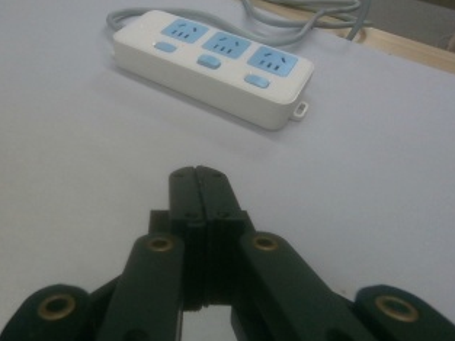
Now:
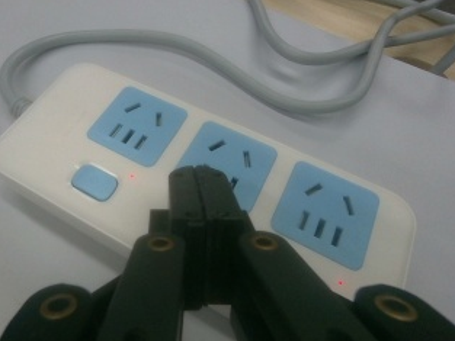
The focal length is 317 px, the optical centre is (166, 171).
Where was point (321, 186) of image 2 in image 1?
[271, 53]
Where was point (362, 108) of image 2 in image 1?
[302, 49]
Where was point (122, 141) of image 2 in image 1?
[178, 35]
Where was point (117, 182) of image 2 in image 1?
[175, 47]
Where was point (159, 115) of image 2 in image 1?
[195, 28]
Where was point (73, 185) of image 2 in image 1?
[155, 46]
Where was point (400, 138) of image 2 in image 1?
[321, 61]
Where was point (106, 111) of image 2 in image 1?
[169, 25]
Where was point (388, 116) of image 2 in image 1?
[316, 53]
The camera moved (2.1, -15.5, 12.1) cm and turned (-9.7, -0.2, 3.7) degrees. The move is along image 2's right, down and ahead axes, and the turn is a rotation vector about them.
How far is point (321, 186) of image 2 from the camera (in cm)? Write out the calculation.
In image 1: (271, 53)
Lens distortion: small
Without the rotation = (271, 53) rotated by (9.7, 0.2, -3.7) degrees = (271, -20)
Disparity in y = -20 - 186 = -206 px
Pixels from centre = -20 - 171 = -191 px
Depth = (focal length * move down - pixels from centre * move ahead) / disparity = (317 * (-15.5) - (-191) * 12.1) / (-206) = (-4913.5 - (-2311.1)) / (-206) = -2602.4 / (-206) = 12.6 cm
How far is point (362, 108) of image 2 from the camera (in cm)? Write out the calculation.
In image 1: (302, 49)
Lens distortion: small
Without the rotation = (302, 49) rotated by (9.7, 0.2, -3.7) degrees = (305, -28)
Disparity in y = -28 - 108 = -136 px
Pixels from centre = -28 - 171 = -199 px
Depth = (focal length * move down - pixels from centre * move ahead) / disparity = (317 * (-15.5) - (-199) * 12.1) / (-136) = (-4913.5 - (-2407.9)) / (-136) = -2505.6 / (-136) = 18.4 cm
